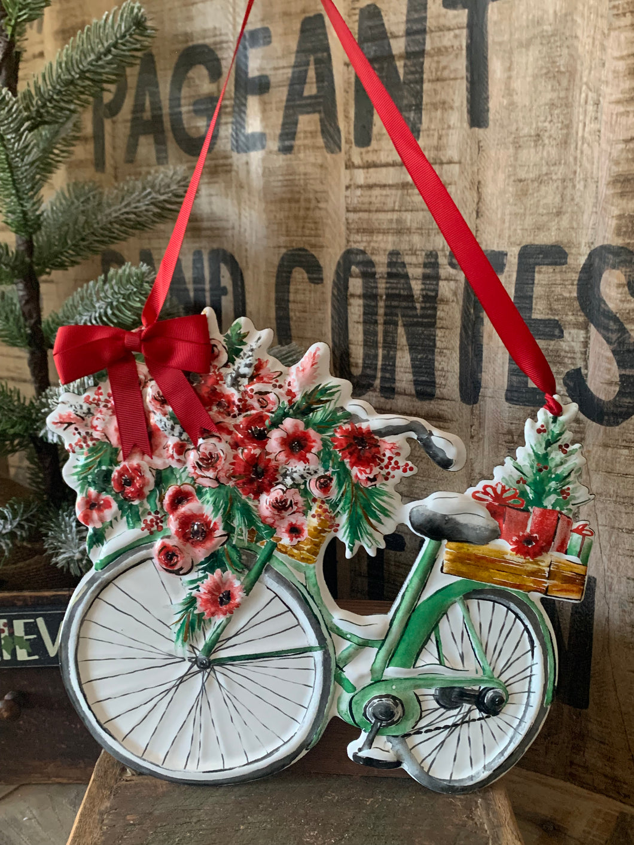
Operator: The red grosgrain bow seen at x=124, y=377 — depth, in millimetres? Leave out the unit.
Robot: 667
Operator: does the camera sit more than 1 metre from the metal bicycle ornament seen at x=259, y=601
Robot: nope
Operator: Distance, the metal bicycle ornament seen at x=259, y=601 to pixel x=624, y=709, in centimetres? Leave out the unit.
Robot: 33.4
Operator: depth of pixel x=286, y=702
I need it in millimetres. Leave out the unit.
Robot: 705
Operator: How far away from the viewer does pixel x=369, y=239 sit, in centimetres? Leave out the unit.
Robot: 82.7
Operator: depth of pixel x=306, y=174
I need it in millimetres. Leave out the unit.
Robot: 838
